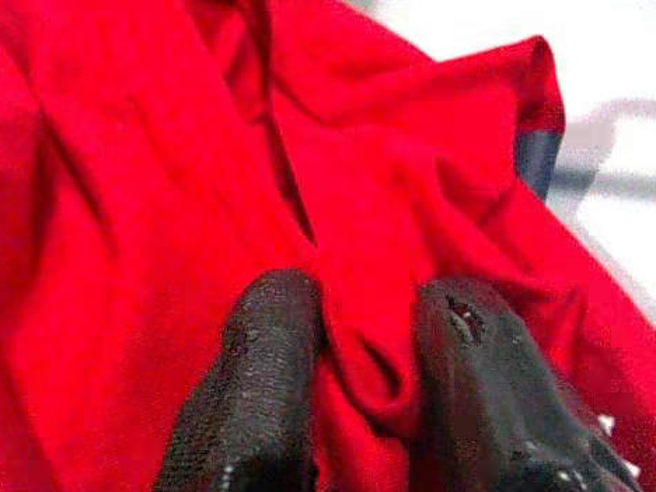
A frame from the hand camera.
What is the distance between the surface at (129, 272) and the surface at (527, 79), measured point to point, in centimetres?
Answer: about 8.5 centimetres
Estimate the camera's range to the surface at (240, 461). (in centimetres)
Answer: about 5.8 centimetres
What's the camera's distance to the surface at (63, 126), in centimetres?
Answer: about 11.8 centimetres
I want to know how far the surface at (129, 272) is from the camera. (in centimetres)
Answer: about 9.8 centimetres
